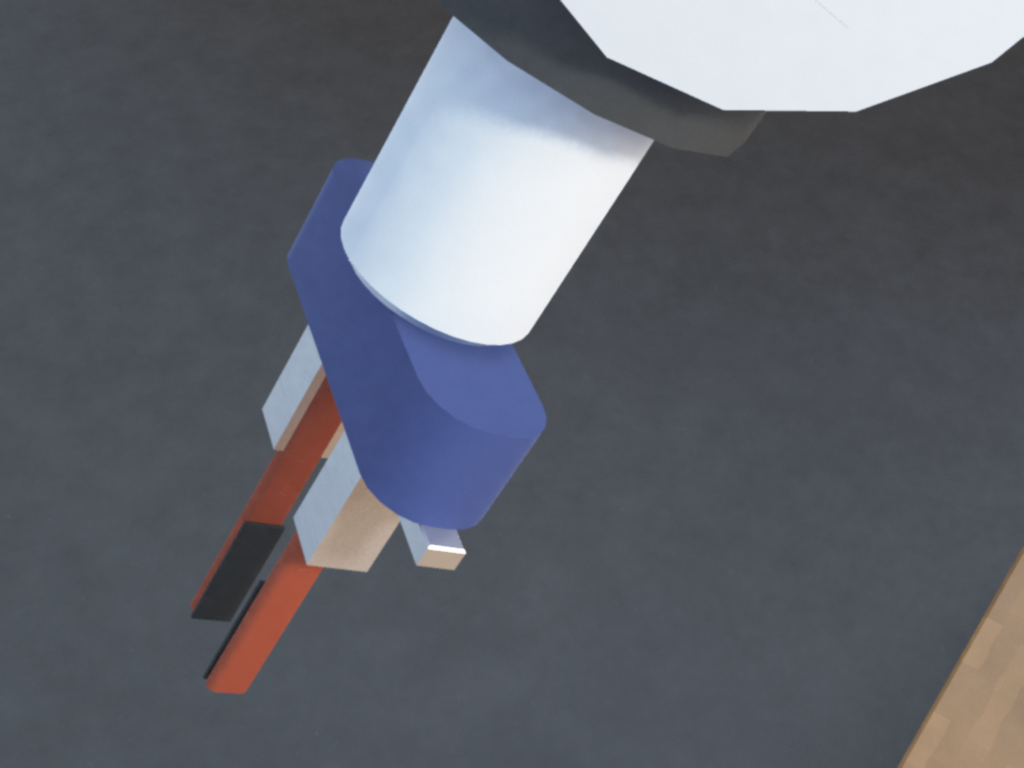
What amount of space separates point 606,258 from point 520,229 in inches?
70.81

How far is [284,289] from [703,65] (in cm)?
180.6

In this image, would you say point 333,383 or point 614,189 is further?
point 333,383

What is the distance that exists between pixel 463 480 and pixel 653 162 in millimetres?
2009

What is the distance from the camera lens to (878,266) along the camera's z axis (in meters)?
2.039

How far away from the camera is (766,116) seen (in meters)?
2.319

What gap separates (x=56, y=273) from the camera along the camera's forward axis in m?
2.002

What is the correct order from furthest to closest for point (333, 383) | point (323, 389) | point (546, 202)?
point (323, 389)
point (333, 383)
point (546, 202)

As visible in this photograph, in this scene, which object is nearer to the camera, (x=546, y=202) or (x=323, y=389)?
(x=546, y=202)

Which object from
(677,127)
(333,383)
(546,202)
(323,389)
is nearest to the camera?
(677,127)

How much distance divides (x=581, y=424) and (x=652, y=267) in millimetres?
349

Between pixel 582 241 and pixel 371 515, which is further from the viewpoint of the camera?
pixel 371 515

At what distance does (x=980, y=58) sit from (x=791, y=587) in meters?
1.452

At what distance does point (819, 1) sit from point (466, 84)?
6.9 cm

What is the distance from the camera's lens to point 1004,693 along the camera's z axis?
2.281ft

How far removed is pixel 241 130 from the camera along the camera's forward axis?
2.268m

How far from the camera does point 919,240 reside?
208.4cm

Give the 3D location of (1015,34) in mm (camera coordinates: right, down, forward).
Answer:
(81, -56, 214)

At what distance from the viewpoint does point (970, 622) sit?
5.190 feet

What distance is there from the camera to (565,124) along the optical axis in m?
0.246

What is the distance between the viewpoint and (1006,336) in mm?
1932

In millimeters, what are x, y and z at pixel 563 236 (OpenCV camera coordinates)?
(10, -29, 264)

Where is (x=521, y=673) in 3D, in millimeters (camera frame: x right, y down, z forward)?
(11, 330, 1524)
